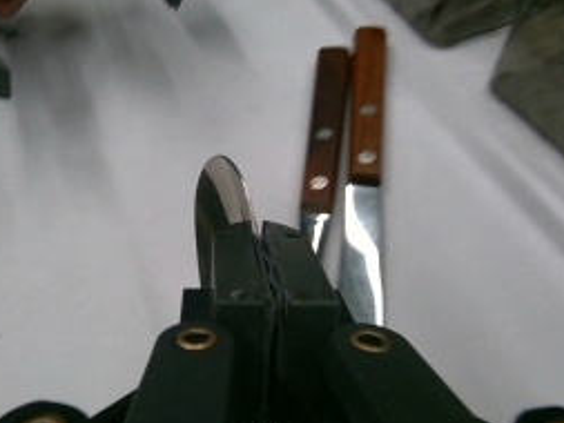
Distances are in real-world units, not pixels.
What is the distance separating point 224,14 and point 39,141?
0.131 m

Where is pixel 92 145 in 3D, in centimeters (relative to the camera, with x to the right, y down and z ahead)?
(-9.1, -3.2, 22.2)

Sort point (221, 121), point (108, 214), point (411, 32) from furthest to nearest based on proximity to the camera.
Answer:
point (411, 32)
point (221, 121)
point (108, 214)

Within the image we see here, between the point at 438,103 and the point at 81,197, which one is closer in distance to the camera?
the point at 81,197

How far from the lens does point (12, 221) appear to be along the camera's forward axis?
196 mm

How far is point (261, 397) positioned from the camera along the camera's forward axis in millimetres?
77

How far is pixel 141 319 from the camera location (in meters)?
0.169

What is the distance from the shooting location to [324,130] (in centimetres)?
21.0

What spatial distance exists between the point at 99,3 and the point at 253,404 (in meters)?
0.297

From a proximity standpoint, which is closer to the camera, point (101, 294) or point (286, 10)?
point (101, 294)

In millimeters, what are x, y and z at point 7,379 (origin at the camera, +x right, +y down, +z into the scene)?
(-95, 59, 154)

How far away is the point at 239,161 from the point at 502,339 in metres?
0.119

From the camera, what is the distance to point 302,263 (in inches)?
3.46

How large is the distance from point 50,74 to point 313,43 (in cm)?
14.5

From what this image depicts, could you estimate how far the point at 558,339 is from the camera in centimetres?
16.6

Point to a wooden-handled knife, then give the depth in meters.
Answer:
(366, 92), 0.223 meters

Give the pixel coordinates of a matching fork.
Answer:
(322, 114)

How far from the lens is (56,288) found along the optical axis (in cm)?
17.6

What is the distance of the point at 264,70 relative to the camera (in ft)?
0.828
